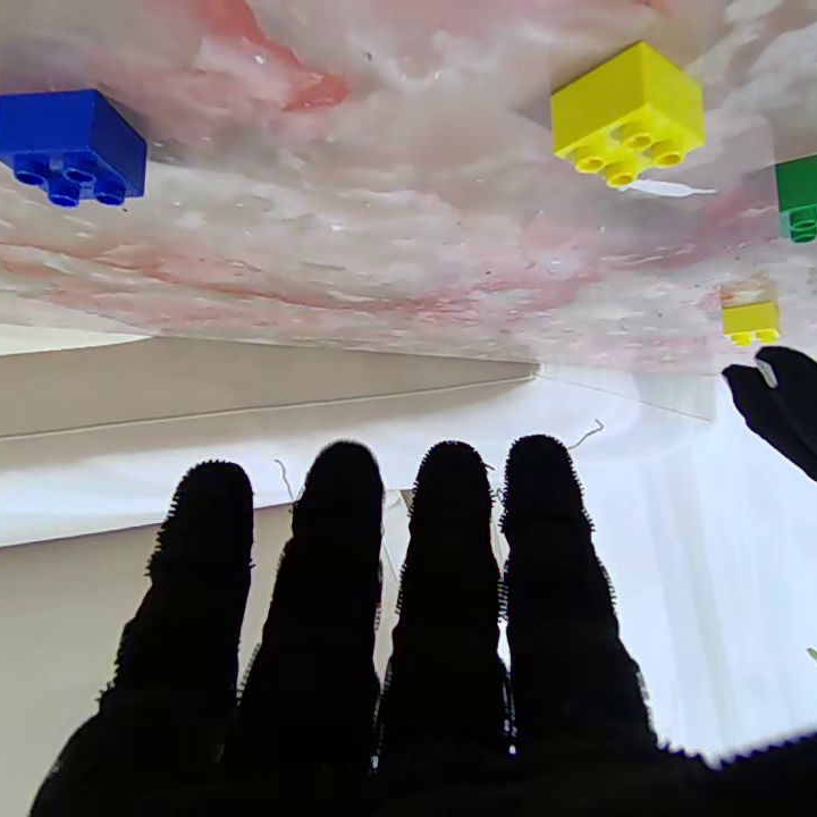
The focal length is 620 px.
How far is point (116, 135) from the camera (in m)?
0.194
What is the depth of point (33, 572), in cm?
42.7
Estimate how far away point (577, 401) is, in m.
0.661
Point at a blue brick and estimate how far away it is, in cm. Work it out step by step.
Position in the image: (69, 141)
Edges: (68, 91), (71, 207)
Apparent size = √((71 − 68)² + (207 − 91)²) = 116 px
True size ≈ 3.7 cm
Depth = focal length × true size / apparent size = 620 × 3.7 / 116 = 19.8 cm
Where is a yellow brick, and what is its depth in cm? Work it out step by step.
Position in the image: (630, 112)
Edges: (564, 159), (696, 79)
Apparent size = √((696 − 564)² + (159 − 79)²) = 154 px
True size ≈ 4.3 cm
Depth = focal length × true size / apparent size = 620 × 4.3 / 154 = 17.3 cm
